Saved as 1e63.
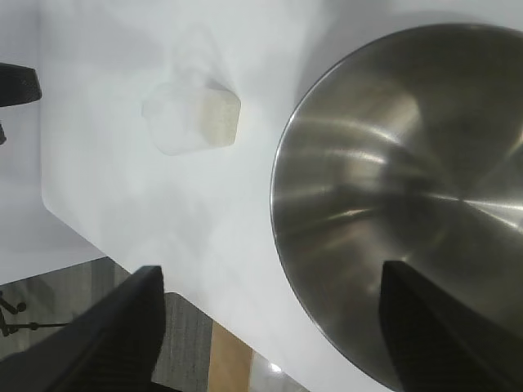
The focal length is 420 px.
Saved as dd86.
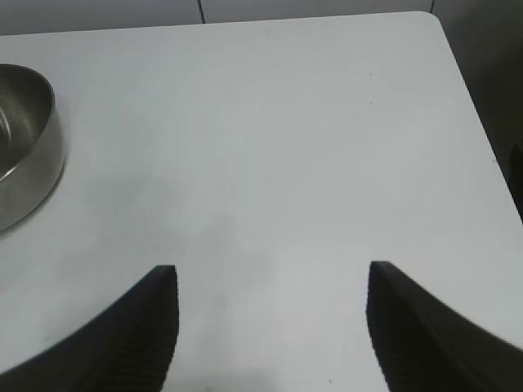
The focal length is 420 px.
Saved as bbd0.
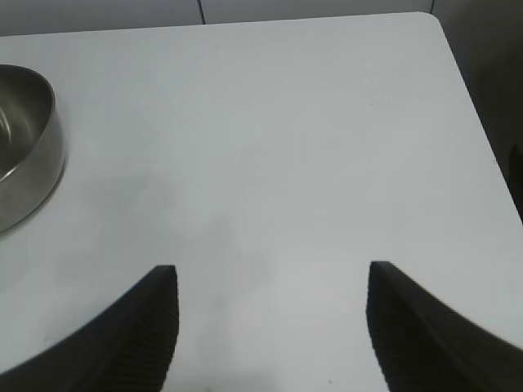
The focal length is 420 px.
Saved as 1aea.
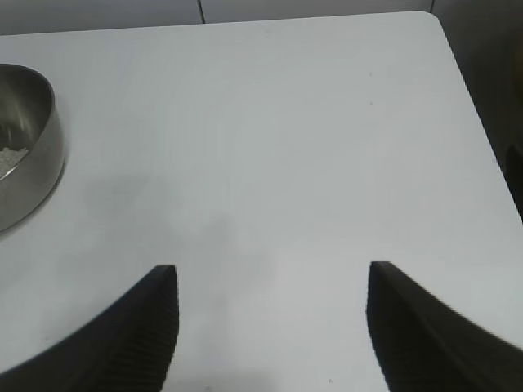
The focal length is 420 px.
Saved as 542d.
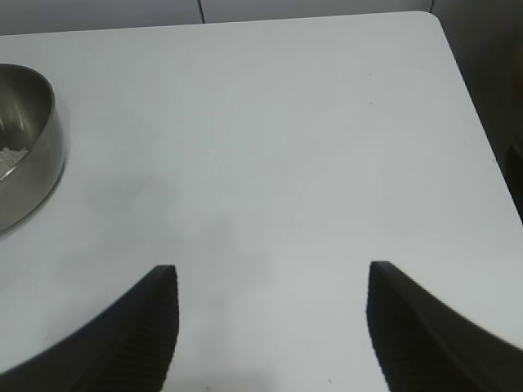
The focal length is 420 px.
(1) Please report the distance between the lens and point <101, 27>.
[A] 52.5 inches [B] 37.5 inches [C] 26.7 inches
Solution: C
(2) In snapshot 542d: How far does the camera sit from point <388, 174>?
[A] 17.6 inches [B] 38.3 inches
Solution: A
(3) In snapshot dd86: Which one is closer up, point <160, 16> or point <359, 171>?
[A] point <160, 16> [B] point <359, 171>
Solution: B
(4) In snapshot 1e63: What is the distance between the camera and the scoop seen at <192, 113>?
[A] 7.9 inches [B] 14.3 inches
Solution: B
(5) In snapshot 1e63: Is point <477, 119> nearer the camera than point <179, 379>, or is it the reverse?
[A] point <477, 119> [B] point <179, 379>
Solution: A
